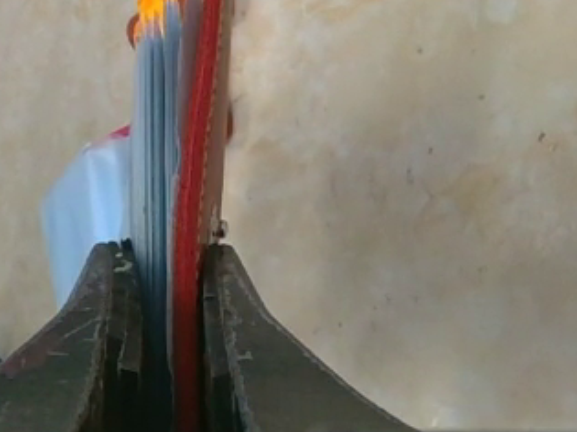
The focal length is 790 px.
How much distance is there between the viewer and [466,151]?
292 mm

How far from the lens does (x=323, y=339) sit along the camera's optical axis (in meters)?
0.330

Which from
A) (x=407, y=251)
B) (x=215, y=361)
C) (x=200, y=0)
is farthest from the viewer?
(x=407, y=251)

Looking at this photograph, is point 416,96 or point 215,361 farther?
point 416,96

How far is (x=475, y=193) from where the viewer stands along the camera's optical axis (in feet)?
0.943

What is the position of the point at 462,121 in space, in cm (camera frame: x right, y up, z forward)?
(6.2, 3.5, 29.5)

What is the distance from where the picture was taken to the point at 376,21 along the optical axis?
330 mm

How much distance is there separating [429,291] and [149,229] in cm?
18.3

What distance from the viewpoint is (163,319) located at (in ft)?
0.345

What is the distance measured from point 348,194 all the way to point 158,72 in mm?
196

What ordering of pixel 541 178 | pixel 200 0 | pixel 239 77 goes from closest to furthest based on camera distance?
pixel 200 0 < pixel 541 178 < pixel 239 77

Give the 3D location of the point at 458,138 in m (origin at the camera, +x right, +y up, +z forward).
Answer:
(0.061, 0.029, 0.295)

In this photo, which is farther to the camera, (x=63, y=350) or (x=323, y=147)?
(x=323, y=147)

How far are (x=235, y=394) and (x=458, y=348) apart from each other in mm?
217

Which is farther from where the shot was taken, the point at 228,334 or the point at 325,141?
the point at 325,141

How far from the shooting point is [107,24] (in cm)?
49.9

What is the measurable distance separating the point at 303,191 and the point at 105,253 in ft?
0.727

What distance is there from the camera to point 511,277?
274 millimetres

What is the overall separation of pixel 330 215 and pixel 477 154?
0.072 metres

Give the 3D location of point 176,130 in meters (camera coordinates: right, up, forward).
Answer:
(-0.019, 0.015, 0.134)

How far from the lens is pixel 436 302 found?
294mm

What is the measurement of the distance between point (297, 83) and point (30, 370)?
28.8cm

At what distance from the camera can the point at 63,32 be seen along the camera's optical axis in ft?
1.794
